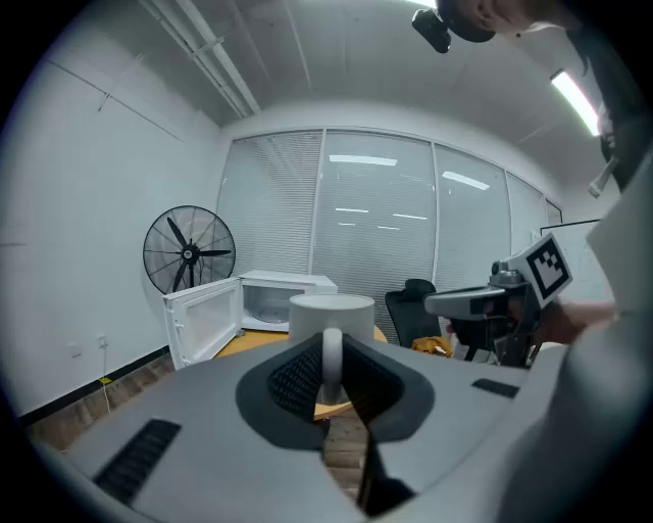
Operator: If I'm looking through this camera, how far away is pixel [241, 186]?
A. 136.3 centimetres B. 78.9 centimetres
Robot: A
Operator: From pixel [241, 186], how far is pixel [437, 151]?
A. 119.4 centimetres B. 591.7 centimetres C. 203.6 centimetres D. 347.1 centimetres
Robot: C
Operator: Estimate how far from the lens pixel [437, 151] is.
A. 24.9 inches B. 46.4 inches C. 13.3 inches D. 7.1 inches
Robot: B
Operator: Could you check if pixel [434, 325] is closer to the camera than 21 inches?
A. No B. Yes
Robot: A
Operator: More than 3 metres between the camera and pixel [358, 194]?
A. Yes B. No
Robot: B
